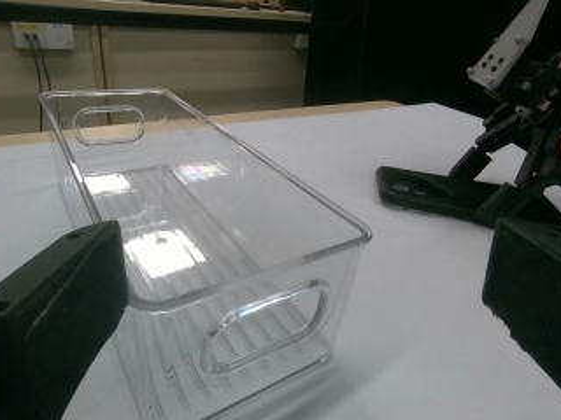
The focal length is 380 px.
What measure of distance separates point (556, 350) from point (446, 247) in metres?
0.239

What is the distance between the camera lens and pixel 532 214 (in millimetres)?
341

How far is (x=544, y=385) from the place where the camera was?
0.637 feet

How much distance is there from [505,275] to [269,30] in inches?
54.97

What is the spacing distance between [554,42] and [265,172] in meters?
1.165

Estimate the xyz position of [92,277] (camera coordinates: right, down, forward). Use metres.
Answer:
(-0.037, 0.013, 0.073)

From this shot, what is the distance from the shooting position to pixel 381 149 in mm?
475

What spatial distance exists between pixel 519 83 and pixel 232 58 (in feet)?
5.289

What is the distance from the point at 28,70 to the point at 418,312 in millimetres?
1477

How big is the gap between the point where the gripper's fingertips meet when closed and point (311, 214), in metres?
0.076

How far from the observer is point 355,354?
196mm

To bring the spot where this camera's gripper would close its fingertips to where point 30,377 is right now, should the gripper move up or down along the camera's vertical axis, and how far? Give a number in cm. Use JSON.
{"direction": "down", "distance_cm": 1.9}

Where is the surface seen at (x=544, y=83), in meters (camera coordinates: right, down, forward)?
(0.197, -0.095, 0.289)

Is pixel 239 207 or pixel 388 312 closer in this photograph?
pixel 388 312

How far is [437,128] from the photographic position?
23.03 inches

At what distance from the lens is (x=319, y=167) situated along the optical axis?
1.330ft

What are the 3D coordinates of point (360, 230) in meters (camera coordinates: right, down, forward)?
(0.033, 0.008, 0.162)

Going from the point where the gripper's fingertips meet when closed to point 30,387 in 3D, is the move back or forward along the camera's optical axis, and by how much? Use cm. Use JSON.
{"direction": "back", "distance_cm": 5.7}

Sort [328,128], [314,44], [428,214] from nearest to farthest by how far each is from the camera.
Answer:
1. [428,214]
2. [328,128]
3. [314,44]

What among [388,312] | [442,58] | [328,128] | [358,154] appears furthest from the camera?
[442,58]

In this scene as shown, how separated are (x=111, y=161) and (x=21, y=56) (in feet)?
4.008

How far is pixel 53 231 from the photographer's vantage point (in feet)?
0.843

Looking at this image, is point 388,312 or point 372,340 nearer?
point 372,340

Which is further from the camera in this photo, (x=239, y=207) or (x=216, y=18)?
(x=216, y=18)

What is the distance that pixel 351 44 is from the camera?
1.538 metres

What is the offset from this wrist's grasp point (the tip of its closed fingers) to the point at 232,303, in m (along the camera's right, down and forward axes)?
(-0.023, 0.025, 0.016)

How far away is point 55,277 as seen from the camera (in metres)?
0.064
